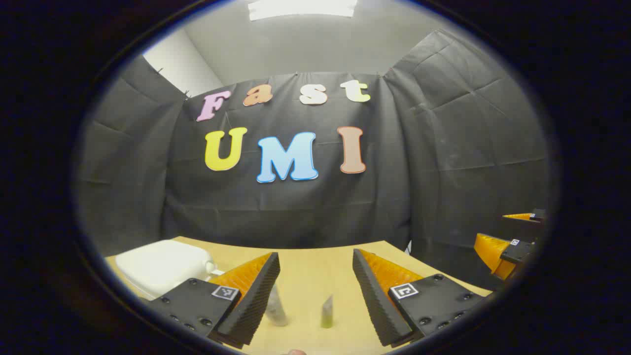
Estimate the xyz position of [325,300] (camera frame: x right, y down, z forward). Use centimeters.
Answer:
(2.6, 33.8, 28.8)

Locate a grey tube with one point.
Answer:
[276,308]

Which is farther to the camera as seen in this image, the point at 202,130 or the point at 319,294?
the point at 202,130

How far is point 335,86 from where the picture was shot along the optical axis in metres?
1.003

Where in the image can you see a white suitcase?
[165,266]

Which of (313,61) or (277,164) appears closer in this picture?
(277,164)

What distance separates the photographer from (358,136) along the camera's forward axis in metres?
0.951

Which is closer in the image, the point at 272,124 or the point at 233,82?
the point at 272,124

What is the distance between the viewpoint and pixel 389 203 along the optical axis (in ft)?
2.937

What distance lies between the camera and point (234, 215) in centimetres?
91.5

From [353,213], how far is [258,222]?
0.589 m

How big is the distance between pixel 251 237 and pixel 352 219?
2.142 feet

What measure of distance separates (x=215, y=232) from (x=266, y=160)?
68.6 centimetres

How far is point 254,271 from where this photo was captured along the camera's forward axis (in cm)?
10.3

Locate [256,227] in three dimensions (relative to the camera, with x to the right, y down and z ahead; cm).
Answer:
(-36.8, 33.0, 90.2)

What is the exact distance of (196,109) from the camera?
3.425 feet

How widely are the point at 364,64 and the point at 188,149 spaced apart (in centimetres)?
277.0

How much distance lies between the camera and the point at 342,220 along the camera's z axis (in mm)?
911

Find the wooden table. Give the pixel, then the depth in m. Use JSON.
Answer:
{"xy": [305, 266], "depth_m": 0.496}

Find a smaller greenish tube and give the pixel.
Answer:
(327, 313)

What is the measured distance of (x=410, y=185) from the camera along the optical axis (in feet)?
2.875
